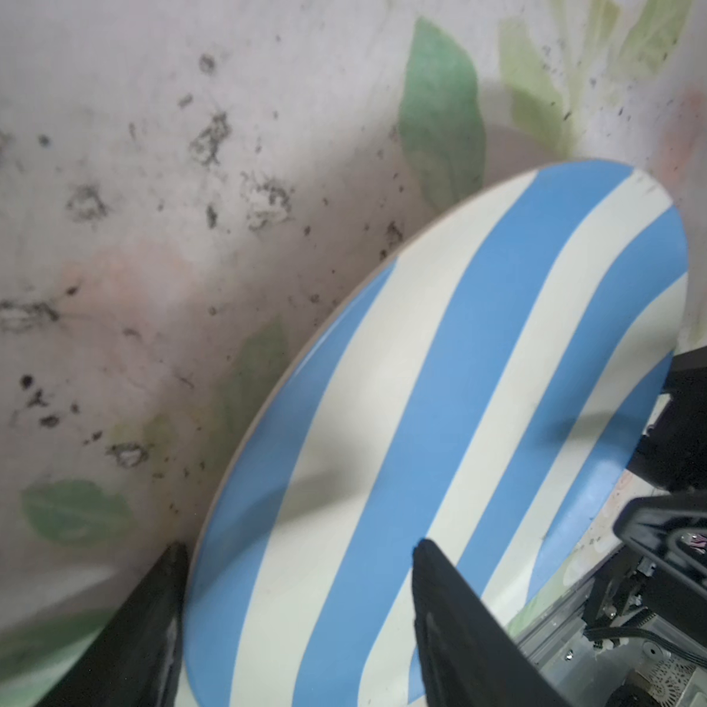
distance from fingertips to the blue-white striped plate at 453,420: 5.7 centimeters
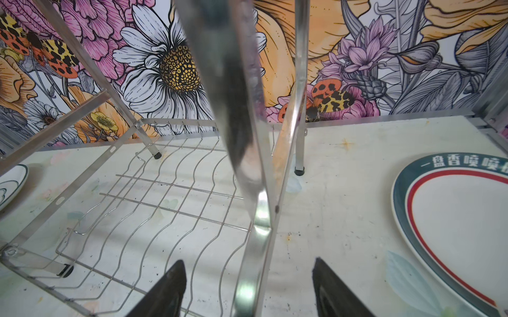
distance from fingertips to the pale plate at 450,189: 30.7 centimeters
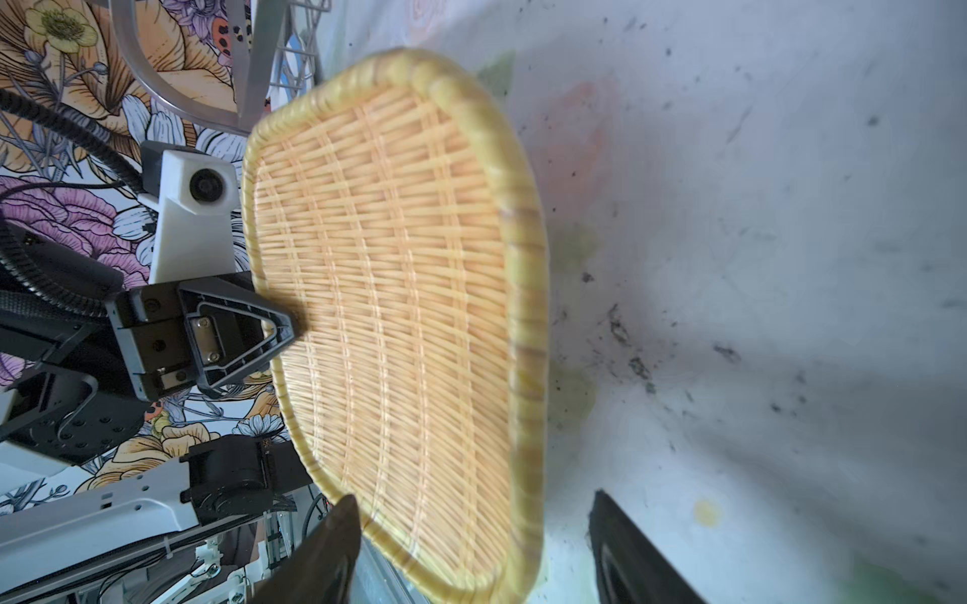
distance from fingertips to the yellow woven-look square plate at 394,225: 10.3 centimeters
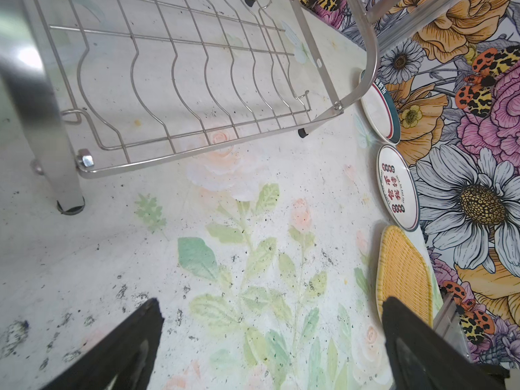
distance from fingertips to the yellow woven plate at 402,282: 44.7 centimeters
